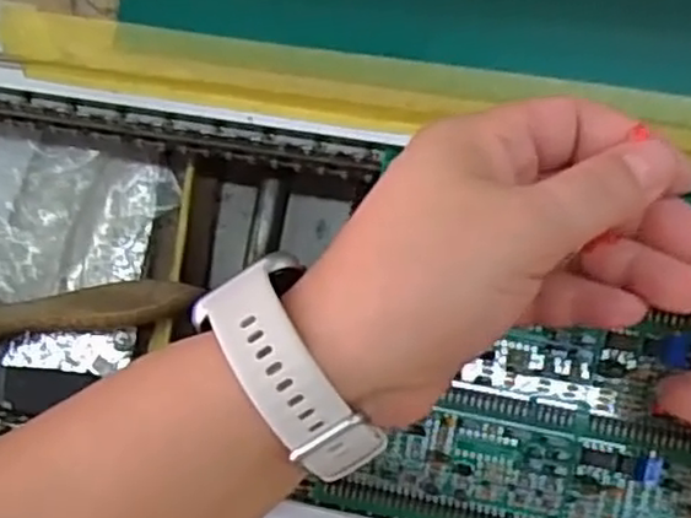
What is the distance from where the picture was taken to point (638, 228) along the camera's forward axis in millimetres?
263

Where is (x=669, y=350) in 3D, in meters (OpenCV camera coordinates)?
(0.105, 0.032, 0.298)

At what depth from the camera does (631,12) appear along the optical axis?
315 millimetres

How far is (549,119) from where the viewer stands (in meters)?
0.255

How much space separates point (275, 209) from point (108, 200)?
0.264 ft

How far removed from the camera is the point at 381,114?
305mm

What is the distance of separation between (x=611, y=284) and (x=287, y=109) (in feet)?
0.403

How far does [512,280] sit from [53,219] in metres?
0.239

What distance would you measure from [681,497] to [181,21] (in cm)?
23.6

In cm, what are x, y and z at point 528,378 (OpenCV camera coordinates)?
(6.1, 4.3, 30.2)

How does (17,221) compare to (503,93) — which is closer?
(503,93)

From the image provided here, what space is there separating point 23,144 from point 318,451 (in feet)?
0.778

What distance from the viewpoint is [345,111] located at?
305 millimetres

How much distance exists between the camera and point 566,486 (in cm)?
29.7

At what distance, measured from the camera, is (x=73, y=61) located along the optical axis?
303mm

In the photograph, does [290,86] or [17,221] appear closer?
[290,86]

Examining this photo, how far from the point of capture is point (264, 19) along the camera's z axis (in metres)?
0.300

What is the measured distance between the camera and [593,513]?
296 millimetres

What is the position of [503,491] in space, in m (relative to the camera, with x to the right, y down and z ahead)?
(0.054, 0.082, 0.297)
